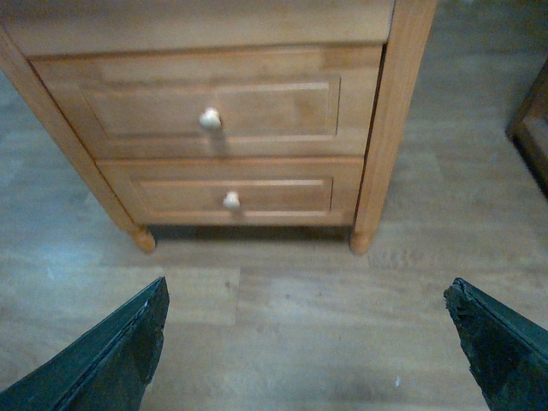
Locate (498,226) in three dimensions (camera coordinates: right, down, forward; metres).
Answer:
(0.443, 0.033, 0.667)

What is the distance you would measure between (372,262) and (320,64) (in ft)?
1.331

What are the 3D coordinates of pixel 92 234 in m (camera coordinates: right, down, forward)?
(-0.393, 0.053, 0.730)

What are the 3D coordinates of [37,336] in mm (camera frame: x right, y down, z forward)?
(-416, 222, 592)

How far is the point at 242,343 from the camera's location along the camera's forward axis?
1.838ft

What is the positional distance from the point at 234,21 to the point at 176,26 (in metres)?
0.057

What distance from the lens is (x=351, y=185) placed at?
490 mm

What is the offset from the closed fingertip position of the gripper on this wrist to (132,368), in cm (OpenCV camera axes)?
(-4.1, 1.4, -2.2)

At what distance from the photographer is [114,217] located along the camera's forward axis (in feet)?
1.906

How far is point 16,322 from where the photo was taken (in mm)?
613

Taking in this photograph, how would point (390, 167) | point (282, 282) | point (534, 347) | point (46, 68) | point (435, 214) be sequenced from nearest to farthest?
point (534, 347) < point (46, 68) < point (390, 167) < point (282, 282) < point (435, 214)

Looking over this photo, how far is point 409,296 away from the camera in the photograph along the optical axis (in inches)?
23.35

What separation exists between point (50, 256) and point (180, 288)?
0.984 ft

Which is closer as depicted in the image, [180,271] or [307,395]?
[307,395]

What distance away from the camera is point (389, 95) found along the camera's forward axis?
0.369m

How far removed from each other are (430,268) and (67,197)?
812mm

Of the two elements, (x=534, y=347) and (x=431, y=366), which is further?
(x=431, y=366)

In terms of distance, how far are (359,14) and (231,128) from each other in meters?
0.187

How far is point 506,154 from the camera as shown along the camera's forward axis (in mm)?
787

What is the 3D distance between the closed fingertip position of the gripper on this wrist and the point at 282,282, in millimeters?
540

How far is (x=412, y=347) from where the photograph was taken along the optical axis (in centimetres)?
54.1

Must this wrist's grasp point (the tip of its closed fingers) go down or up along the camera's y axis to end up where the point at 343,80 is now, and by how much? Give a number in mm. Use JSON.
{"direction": "up", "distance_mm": 160}

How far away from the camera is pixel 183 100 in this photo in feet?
1.289

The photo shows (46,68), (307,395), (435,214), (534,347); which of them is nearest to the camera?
(534,347)

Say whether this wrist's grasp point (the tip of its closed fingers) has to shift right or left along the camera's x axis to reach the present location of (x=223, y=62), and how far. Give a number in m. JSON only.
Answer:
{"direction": "left", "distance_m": 0.061}

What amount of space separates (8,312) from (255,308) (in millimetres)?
461
